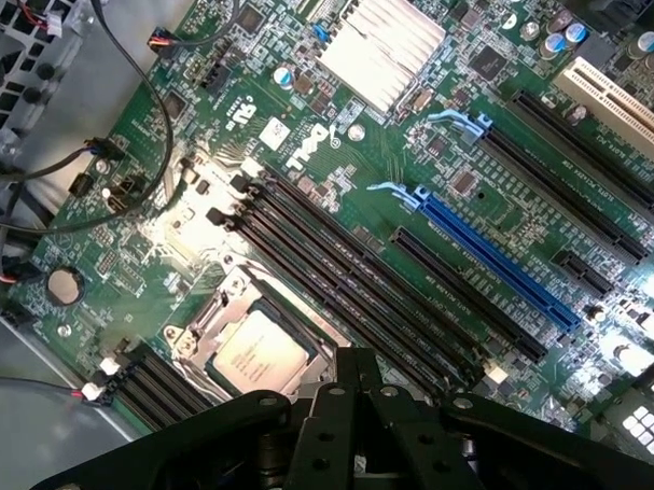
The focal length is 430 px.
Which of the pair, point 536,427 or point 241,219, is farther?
point 241,219

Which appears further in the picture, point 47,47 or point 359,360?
point 47,47

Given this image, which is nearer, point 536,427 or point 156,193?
point 536,427

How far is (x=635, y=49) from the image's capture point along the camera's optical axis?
0.181 meters

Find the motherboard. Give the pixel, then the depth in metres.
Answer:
(332, 215), 0.214 metres

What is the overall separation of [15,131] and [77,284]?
0.105 m

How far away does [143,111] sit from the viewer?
225mm

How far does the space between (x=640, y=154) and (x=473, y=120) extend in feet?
0.240

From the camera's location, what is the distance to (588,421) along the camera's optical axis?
8.05 inches

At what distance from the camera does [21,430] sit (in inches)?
9.29

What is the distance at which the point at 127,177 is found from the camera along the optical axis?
0.718 feet

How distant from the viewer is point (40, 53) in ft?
0.773

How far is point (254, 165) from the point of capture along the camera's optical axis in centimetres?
20.0

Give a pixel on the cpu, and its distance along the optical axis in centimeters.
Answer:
(259, 350), 22.1 centimeters

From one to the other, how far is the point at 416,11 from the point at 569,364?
0.179 m

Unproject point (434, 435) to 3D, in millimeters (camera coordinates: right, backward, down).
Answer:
(22, -87, 39)

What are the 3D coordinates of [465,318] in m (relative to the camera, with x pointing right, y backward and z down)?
(0.068, -0.209, 0.036)

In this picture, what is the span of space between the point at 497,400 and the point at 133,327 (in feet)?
0.660

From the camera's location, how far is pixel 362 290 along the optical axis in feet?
0.700
